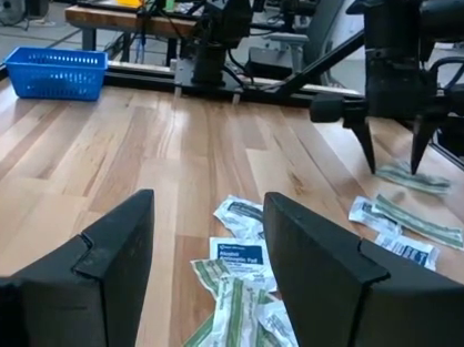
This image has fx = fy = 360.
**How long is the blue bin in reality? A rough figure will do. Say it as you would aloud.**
Six inches

